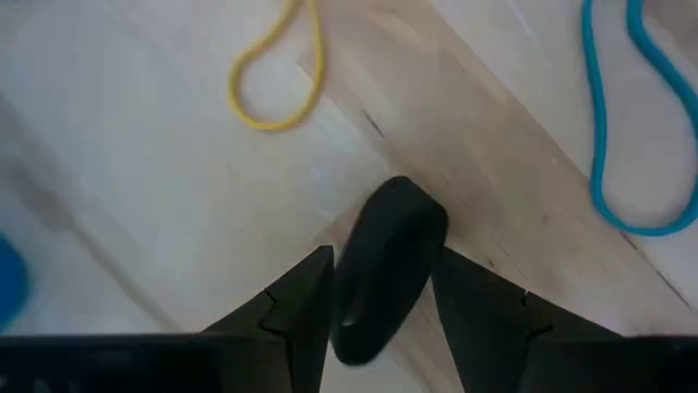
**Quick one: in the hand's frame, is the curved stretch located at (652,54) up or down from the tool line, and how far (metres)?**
0.061 m up.

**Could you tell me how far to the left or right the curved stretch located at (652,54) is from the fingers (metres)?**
0.082 m right.

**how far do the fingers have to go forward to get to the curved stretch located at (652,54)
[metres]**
0.020 m.

